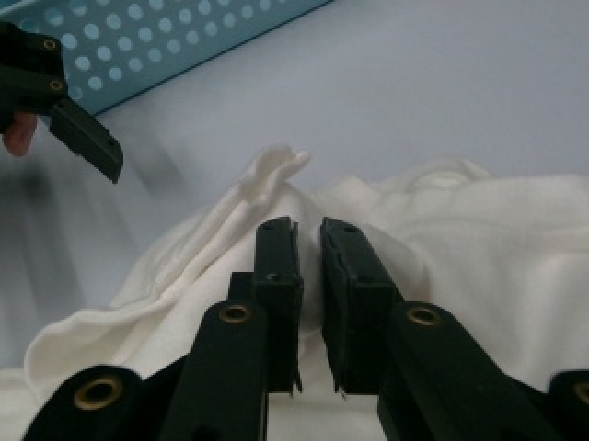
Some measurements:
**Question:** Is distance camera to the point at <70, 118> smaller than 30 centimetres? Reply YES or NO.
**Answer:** YES.

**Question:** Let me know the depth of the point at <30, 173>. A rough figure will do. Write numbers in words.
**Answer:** Twenty-five centimetres.

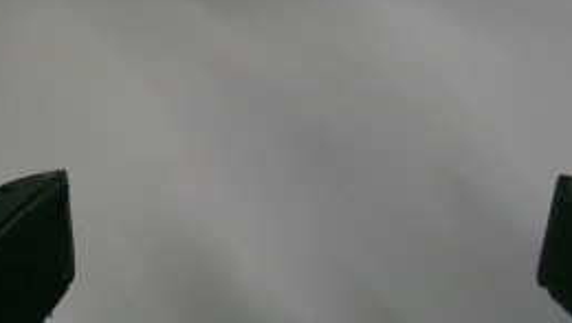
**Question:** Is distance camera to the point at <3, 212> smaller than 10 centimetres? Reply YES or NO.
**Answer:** YES.

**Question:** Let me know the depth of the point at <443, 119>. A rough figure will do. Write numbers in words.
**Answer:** Seventeen centimetres.

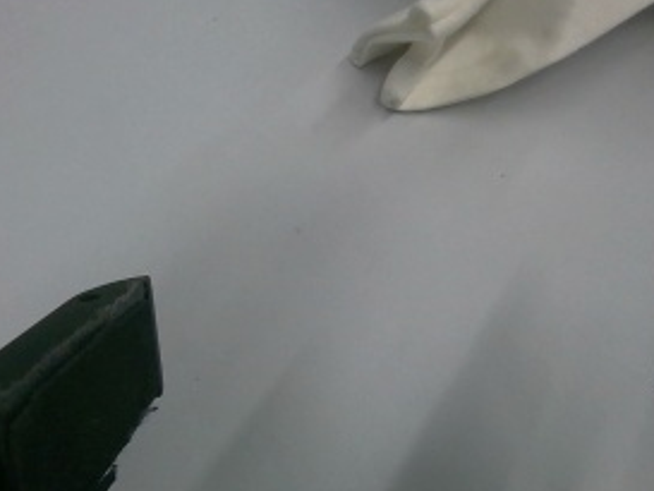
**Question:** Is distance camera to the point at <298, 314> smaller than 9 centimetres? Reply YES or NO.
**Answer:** NO.

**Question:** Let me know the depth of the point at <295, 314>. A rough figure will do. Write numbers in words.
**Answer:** Fourteen centimetres.

